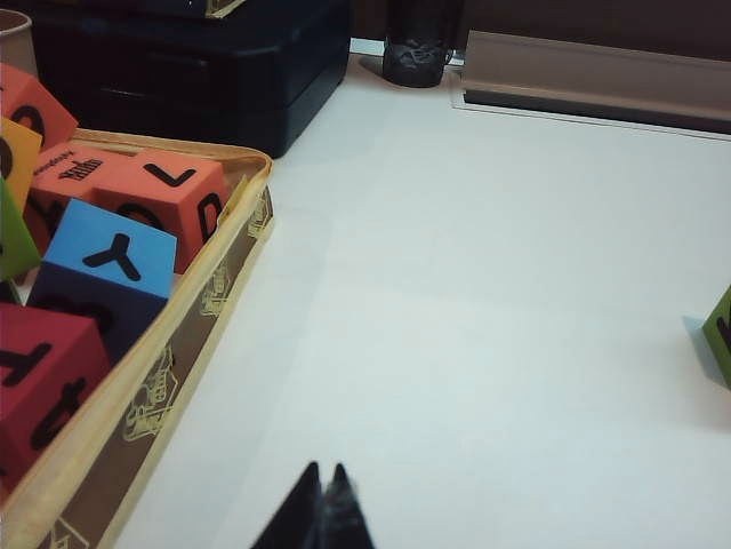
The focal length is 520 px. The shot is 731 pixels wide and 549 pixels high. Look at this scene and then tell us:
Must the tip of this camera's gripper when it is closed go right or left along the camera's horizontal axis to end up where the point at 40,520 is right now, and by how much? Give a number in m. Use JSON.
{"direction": "left", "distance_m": 0.087}

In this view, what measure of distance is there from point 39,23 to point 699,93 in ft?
2.30

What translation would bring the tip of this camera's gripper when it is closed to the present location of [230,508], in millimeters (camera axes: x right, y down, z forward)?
(-48, 54, 112)

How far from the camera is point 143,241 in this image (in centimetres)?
24.9

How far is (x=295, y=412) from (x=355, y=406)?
1.14 inches

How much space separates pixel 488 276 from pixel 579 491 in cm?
14.9

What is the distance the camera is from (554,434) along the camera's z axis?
24.8cm

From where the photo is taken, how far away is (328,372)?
0.27 metres

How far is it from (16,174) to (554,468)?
0.945 ft

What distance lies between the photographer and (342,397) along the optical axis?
0.25 metres

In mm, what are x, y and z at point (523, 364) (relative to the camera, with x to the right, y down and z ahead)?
(80, 48, 281)

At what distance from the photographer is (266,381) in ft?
0.84

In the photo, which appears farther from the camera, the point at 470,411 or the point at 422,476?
the point at 470,411

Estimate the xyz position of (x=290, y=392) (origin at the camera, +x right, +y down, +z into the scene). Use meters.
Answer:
(-0.041, 0.057, 0.253)

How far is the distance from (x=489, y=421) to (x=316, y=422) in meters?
0.08

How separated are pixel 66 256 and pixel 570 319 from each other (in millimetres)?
267

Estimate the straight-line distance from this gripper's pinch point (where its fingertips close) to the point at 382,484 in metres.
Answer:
0.14

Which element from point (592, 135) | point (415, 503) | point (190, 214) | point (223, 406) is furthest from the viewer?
point (592, 135)

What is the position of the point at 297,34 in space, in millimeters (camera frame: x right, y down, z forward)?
(-63, -196, 424)

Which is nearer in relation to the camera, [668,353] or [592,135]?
[668,353]

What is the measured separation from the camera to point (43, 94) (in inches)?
12.54

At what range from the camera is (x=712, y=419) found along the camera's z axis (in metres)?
0.26

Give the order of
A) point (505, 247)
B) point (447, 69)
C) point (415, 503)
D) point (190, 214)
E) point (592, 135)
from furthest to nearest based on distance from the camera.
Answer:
1. point (447, 69)
2. point (592, 135)
3. point (505, 247)
4. point (190, 214)
5. point (415, 503)

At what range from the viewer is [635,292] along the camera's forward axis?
34.1cm

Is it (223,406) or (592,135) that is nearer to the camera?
(223,406)

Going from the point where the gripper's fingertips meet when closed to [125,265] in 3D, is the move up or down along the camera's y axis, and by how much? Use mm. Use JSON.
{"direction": "up", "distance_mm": 42}

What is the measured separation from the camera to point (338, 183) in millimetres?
421
